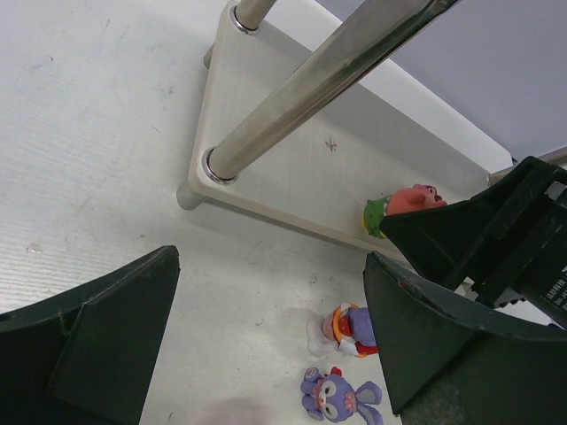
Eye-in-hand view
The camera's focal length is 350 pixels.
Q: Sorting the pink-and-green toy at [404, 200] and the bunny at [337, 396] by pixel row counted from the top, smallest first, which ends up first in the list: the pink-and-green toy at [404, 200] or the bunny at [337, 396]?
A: the pink-and-green toy
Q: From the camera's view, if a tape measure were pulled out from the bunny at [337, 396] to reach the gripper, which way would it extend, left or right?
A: left
